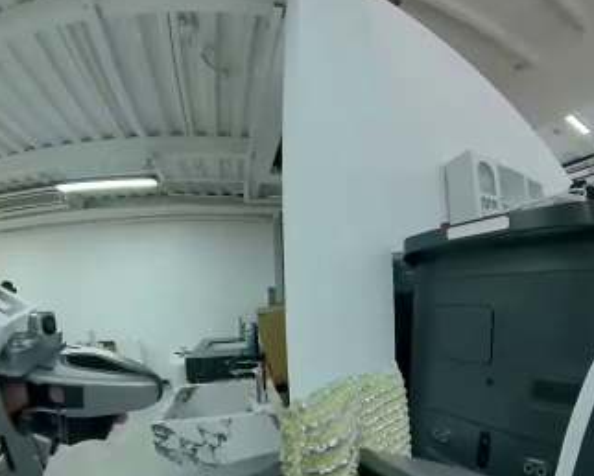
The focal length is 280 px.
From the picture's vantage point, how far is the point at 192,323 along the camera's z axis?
3.529m

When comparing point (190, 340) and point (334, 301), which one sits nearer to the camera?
point (334, 301)

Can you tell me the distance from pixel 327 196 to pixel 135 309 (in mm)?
3693

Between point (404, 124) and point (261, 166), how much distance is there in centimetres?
154.4

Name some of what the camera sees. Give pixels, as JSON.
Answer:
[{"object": "yellow-green mesh scrubber", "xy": [338, 417]}]

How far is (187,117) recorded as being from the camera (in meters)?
2.432

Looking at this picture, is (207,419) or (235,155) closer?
(207,419)

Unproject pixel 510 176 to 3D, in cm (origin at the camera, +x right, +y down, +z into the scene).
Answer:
(154.9, -54.5, 177.6)

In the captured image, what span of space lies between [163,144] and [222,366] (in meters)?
2.174

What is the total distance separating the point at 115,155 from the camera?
2.556 m

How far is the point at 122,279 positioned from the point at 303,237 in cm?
374.0

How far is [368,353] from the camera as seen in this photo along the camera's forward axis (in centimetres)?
59.1

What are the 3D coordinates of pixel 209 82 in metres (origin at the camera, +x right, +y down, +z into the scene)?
(-0.662, -1.185, 2.064)

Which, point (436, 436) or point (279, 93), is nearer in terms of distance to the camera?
point (436, 436)

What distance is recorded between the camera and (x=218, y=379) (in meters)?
1.509

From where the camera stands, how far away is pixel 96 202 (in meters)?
3.601

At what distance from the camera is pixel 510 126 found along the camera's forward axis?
217.2 centimetres

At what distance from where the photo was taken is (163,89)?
2072 millimetres
